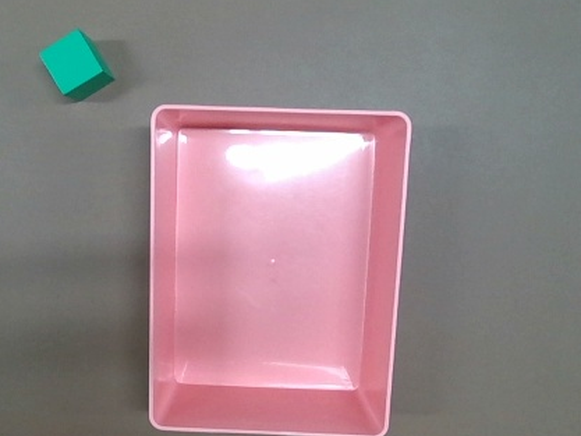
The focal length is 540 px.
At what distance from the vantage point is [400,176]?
0.528 m

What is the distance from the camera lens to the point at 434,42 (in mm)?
605

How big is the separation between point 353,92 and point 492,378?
1.207 ft

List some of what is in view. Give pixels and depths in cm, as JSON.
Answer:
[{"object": "pink tray", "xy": [275, 408], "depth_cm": 58.3}]

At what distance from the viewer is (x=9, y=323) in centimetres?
60.3

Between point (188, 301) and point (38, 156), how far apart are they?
0.237 meters

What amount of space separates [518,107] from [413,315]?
0.834 feet

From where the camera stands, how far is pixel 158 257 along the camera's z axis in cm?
53.7

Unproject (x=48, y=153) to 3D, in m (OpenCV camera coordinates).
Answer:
(-0.273, -0.072, 0.590)

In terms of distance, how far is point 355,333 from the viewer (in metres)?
0.630

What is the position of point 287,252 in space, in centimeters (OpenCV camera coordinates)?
(-0.4, 4.0, 61.7)

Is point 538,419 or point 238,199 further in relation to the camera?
point 538,419

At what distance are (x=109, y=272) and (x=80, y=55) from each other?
237 millimetres

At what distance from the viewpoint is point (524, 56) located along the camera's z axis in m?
0.612

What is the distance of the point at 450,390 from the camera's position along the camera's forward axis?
642mm

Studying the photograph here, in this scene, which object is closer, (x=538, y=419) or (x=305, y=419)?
(x=305, y=419)

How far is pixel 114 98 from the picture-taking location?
0.589m
